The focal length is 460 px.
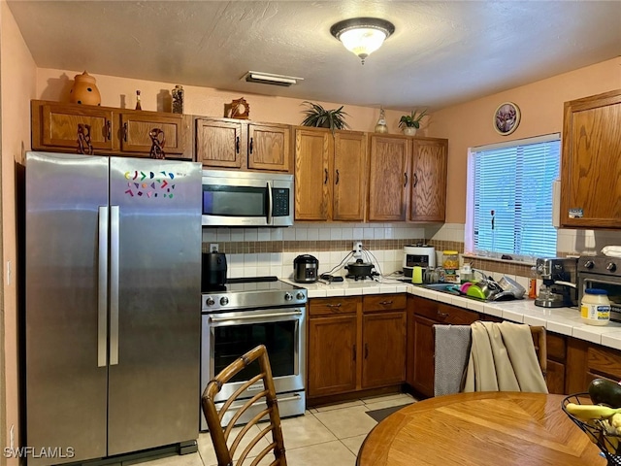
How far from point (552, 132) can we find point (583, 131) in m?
0.57

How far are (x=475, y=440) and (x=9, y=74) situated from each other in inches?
102

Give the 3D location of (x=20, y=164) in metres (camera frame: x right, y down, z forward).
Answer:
(-1.65, -0.39, 2.62)

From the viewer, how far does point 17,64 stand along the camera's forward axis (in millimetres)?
2475

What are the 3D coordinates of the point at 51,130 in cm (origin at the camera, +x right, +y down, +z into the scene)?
(-163, -65, 289)

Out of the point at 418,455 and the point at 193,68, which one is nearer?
the point at 418,455

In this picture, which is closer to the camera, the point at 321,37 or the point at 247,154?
the point at 321,37

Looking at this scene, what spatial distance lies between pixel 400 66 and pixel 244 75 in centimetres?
111

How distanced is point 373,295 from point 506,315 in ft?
3.54

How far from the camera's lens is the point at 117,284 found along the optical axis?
2.63 m

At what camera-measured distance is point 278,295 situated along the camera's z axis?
3.24m

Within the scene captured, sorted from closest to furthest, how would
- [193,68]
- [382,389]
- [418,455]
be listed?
[418,455]
[193,68]
[382,389]

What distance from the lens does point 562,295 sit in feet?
9.56

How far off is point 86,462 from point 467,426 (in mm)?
2280

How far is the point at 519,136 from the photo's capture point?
351 cm

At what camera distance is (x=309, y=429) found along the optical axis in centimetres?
316

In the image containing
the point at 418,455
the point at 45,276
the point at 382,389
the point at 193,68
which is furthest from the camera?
the point at 382,389

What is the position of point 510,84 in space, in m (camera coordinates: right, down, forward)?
(1.51, -1.11, 3.45)

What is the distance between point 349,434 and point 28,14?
3.07 meters

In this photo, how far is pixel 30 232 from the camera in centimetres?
245

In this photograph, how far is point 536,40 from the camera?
256cm

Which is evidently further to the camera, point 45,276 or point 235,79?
point 235,79

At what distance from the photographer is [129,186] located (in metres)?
2.66
